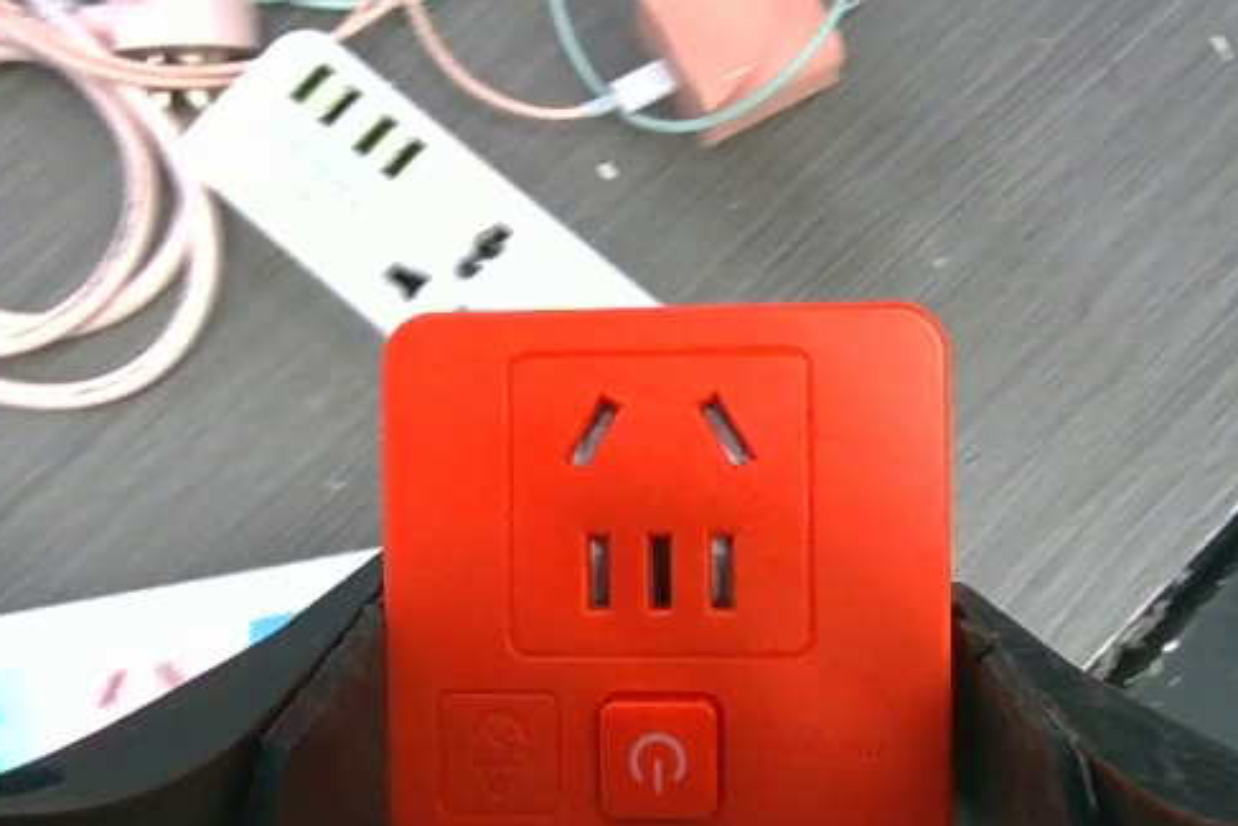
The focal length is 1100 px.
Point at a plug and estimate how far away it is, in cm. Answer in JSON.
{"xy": [667, 466], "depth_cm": 11.2}
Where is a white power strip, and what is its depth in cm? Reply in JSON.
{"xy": [331, 161], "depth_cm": 27.6}
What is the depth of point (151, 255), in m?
0.297
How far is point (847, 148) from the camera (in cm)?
31.5
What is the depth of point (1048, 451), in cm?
30.4
